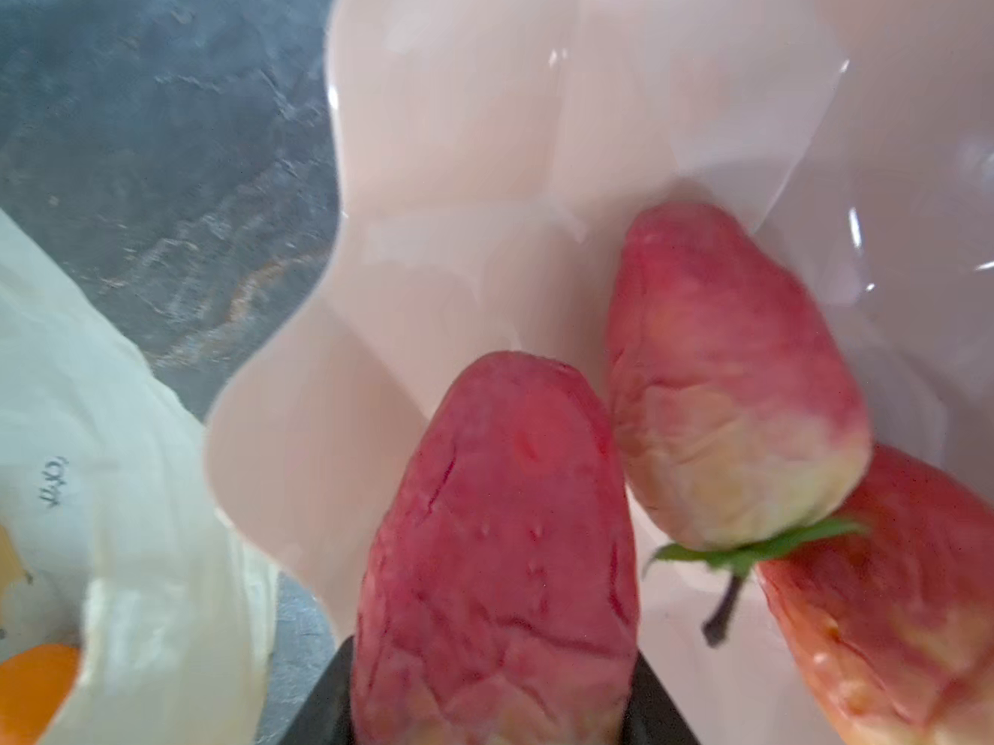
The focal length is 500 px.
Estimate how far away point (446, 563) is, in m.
0.071
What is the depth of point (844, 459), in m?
0.089
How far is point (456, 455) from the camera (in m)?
0.078
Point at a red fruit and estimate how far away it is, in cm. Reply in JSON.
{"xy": [494, 662], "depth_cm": 6.5}
